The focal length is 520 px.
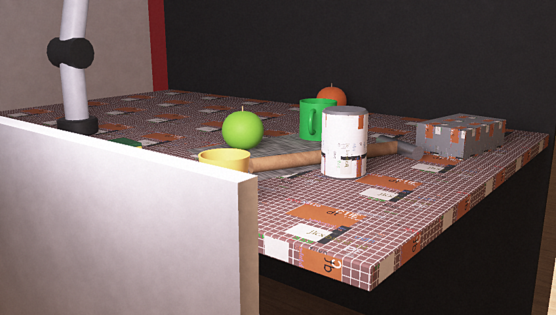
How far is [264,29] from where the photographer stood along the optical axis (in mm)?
1618

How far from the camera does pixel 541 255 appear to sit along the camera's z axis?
2000 millimetres

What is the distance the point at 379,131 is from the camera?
47.36 inches

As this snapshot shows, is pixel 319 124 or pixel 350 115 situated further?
pixel 319 124

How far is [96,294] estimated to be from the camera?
47.9 centimetres

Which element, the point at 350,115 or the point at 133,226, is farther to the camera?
the point at 350,115

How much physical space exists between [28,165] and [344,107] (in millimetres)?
496

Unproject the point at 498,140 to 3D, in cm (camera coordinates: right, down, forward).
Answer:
(43.9, -3.3, 103.5)

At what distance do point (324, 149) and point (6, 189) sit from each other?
0.466 metres

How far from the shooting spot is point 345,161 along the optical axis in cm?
82.3

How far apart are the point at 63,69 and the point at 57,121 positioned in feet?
0.385

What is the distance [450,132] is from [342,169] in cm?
26.0

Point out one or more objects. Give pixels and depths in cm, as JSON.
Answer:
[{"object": "box", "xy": [460, 136], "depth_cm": 94.4}, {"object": "mug", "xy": [313, 117], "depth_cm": 106.6}, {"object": "hammer", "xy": [315, 156], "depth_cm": 90.5}, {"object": "can", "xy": [344, 142], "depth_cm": 81.6}]

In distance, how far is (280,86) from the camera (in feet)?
5.330

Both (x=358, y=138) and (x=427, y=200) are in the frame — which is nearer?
(x=427, y=200)

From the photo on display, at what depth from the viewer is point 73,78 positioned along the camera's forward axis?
1130 millimetres

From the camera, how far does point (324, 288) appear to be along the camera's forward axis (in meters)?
1.676

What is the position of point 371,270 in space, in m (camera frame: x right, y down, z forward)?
(0.097, 0.118, 0.541)
